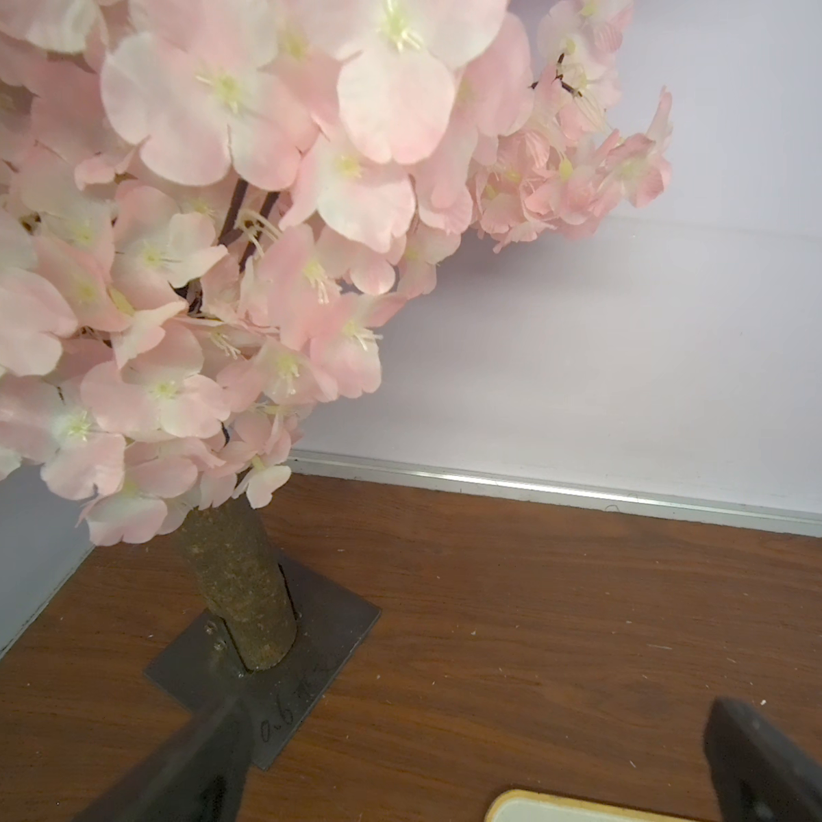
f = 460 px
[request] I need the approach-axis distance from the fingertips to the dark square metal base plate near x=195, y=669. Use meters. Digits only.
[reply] 0.193
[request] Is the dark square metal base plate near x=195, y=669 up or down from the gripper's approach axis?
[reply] down
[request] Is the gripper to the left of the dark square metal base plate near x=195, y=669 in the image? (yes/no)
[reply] No.
